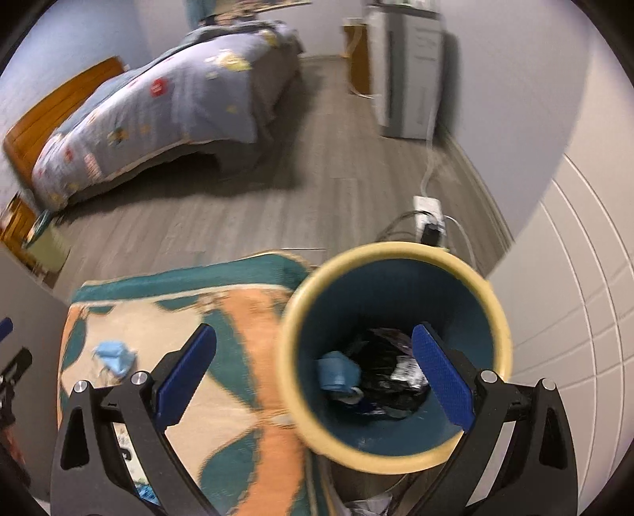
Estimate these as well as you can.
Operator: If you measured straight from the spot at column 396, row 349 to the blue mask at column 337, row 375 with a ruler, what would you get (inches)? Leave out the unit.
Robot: 5.1
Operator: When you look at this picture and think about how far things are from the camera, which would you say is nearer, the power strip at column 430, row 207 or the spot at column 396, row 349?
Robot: spot at column 396, row 349
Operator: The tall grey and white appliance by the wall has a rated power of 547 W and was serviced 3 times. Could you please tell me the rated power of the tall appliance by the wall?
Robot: 547 W
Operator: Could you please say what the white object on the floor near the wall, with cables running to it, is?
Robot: A power strip
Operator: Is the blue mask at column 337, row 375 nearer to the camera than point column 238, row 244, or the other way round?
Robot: blue mask at column 337, row 375
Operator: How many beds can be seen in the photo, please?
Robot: One
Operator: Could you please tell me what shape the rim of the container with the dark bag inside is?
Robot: Round
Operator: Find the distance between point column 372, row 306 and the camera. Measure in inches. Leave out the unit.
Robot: 14.0
